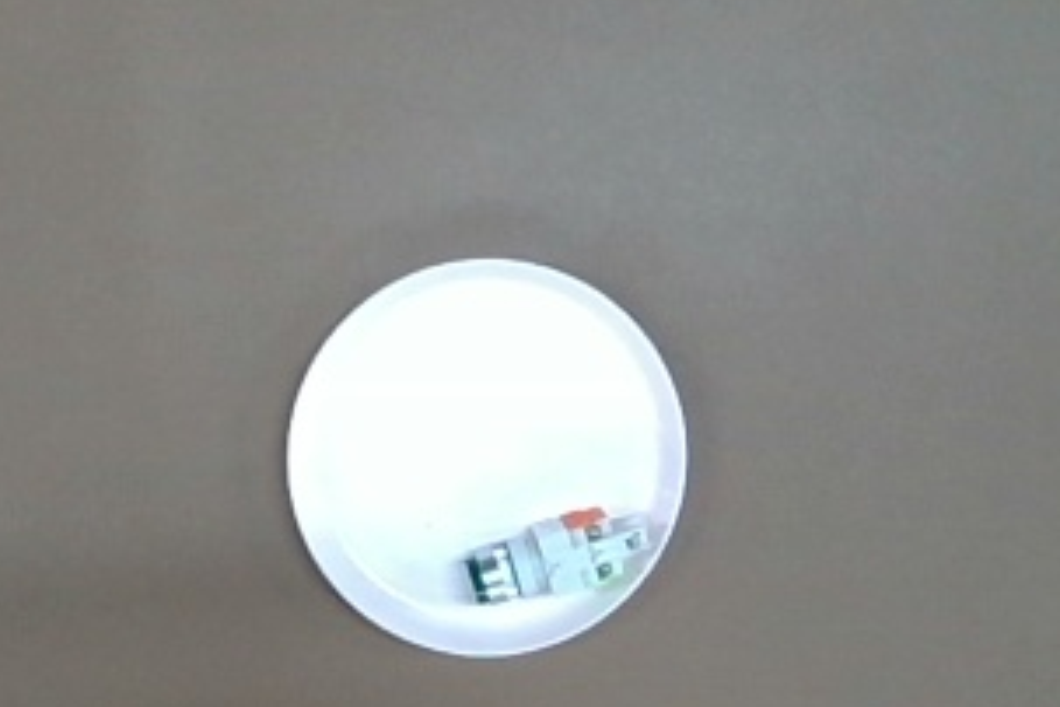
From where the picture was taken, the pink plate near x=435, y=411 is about 25.1in away.
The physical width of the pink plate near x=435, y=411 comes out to 7.4in.
